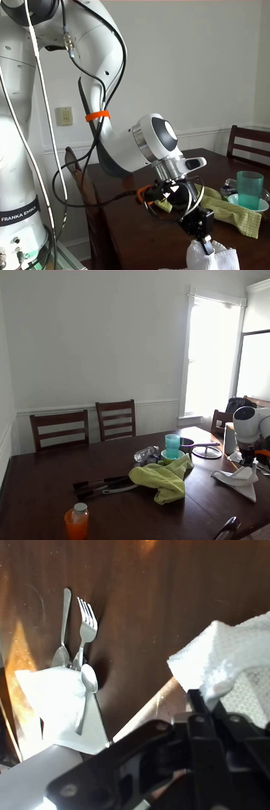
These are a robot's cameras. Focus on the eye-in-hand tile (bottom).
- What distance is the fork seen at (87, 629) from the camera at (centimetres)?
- 36.7cm
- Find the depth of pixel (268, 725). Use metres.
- 0.120m
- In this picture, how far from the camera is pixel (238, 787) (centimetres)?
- 8.5cm
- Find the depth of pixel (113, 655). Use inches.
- 14.1in
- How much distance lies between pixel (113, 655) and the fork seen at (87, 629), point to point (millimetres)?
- 49mm
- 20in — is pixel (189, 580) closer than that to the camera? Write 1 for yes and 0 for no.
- 1
